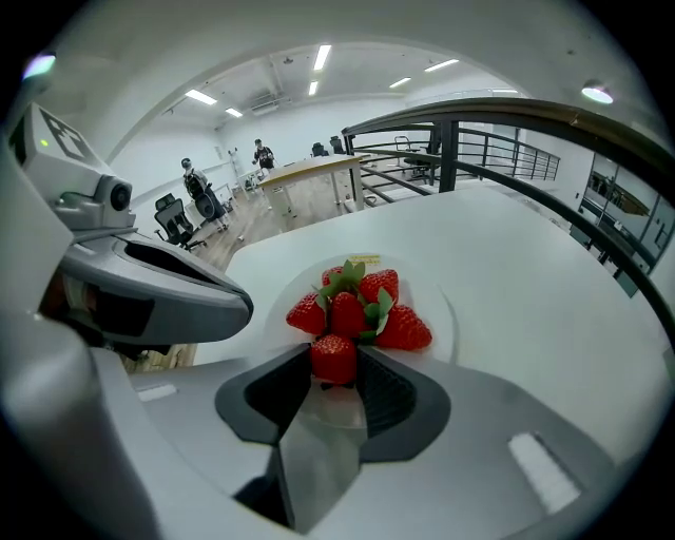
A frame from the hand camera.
Query: how far is the spot at x=287, y=133 from the spot at x=462, y=287 in real life
Result: I get 6.56 m.
Query: At which pixel can you see a plate, and how far away, in metres?
Result: x=435, y=304, 0.11 m
Query: What's farther from the viewpoint: the piled strawberries or the spot at x=265, y=205?
Result: The spot at x=265, y=205, by depth.
Query: camera to the spot at x=315, y=121 longer than camera to the spot at x=429, y=246? Answer yes or no.
Result: Yes
